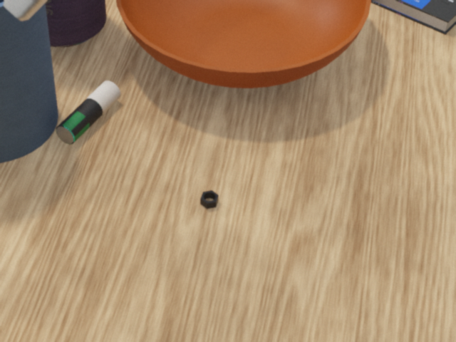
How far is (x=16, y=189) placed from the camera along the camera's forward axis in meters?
0.61

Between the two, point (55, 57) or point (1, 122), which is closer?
point (1, 122)

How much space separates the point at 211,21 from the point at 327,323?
0.862ft

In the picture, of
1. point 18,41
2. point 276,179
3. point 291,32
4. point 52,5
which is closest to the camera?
point 18,41

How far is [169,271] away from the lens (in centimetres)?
57.0

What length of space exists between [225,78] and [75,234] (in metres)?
0.13

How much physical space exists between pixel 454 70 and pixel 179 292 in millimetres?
262

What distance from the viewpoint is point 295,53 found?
70.1 centimetres

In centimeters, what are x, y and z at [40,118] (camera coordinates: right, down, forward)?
(-11.3, -3.1, 62.4)

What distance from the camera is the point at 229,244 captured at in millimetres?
586

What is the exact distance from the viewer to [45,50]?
23.84 inches

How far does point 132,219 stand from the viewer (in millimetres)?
597

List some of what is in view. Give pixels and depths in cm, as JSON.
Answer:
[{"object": "battery", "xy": [87, 112], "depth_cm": 64.0}]

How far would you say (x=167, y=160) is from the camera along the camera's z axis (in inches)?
24.86

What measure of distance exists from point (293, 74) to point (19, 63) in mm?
166

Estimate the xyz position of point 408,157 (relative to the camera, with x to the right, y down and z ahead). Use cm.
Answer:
(11.1, -0.8, 63.9)

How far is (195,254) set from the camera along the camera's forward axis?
0.58 metres

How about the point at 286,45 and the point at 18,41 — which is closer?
the point at 18,41
